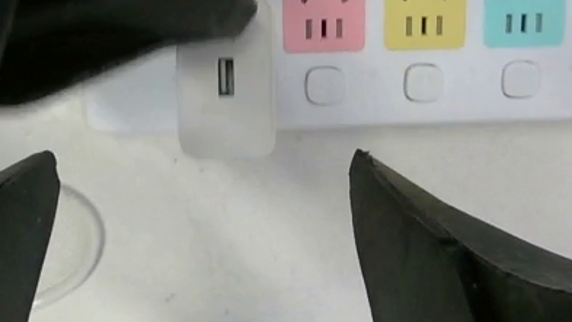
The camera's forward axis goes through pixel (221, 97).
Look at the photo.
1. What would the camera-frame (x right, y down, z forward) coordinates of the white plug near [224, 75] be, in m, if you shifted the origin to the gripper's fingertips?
(0.006, -0.026, 0.033)
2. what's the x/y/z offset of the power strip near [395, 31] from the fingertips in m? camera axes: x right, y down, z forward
(0.077, -0.046, 0.086)
